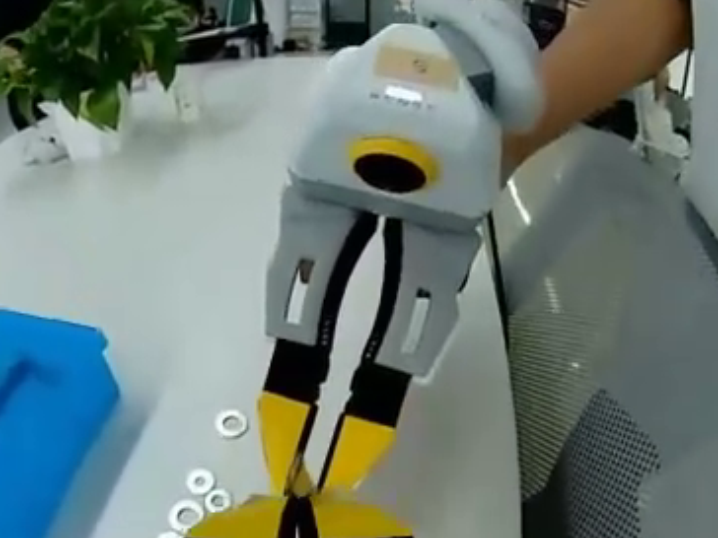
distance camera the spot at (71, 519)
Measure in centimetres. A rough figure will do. The depth is 16 cm.
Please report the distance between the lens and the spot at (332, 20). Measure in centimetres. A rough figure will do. Close to 532 cm.
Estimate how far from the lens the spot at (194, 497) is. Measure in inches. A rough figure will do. Its depth is about 7 in.
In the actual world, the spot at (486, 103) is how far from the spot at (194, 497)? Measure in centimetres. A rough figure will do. 23 cm
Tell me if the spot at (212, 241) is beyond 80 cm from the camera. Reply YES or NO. NO
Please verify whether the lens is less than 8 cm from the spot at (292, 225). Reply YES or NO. NO
